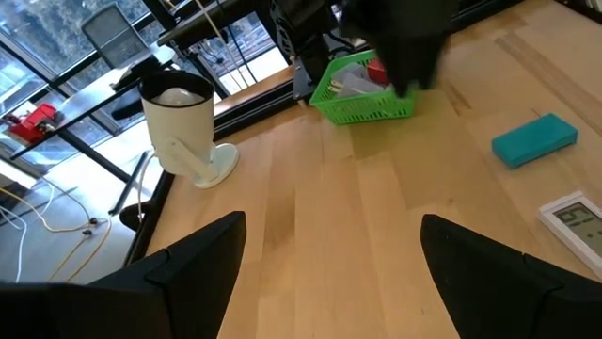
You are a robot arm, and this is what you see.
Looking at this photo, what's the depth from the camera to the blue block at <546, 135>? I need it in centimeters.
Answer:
approx. 29.3 centimeters
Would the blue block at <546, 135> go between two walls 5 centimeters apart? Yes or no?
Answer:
yes
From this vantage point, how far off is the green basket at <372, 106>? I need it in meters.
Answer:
approx. 0.421 meters
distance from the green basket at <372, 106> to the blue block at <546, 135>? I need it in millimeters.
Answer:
approx. 198 millimeters
